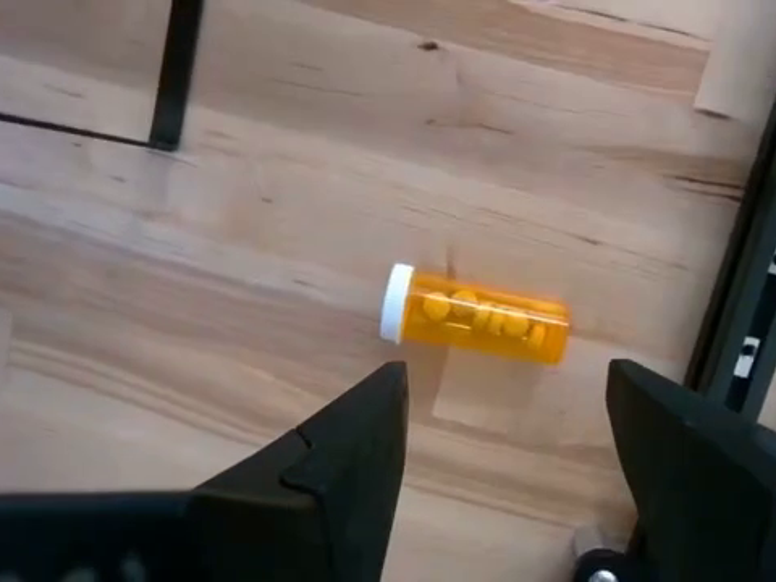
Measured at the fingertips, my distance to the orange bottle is 7.8 centimeters.
